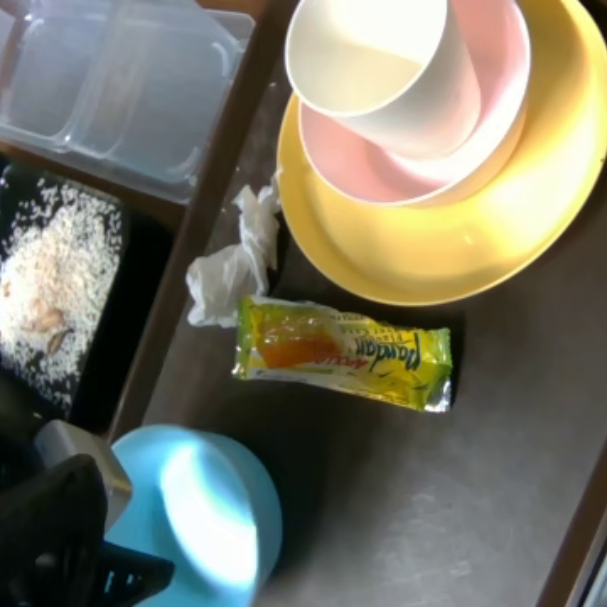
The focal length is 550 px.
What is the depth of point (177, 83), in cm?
34.6
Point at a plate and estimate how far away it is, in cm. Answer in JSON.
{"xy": [413, 255], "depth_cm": 29.6}
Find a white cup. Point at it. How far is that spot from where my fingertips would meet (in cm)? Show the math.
Where the fingertips would meet: at (361, 502), depth ≈ 9.5 cm
White cup: at (376, 53), depth ≈ 23.1 cm
Ahead = object depth - fingertip depth = 23.1 - 9.5 = 13.6 cm
Right of the fingertips ≈ 0.6 cm
Down from the fingertips ≈ -14.0 cm
Straight-line distance = sqrt(ahead^2 + right^2 + down^2) = sqrt(13.6^2 + 0.6^2 + (-14.0)^2) = 19.5 cm
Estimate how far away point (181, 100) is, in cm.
35.3
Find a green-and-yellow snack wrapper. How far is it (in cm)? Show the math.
Pixel: (312, 344)
Edges: (338, 391), (352, 314)
Size in pixels = sqrt((352 - 338)^2 + (391 - 314)^2) = 78 px
True size ≈ 4.3 cm
Depth = focal length * true size / size in pixels = 550 * 4.3 / 78 = 30.3 cm
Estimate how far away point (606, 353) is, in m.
0.25
